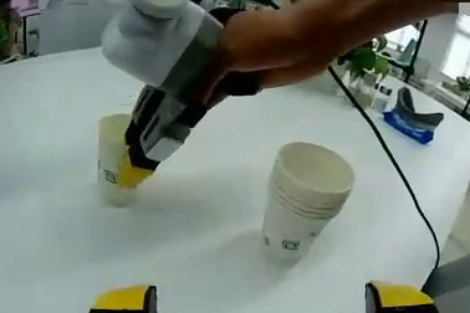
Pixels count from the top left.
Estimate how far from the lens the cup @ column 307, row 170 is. 25.7 cm.
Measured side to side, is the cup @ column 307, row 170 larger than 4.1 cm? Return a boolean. True
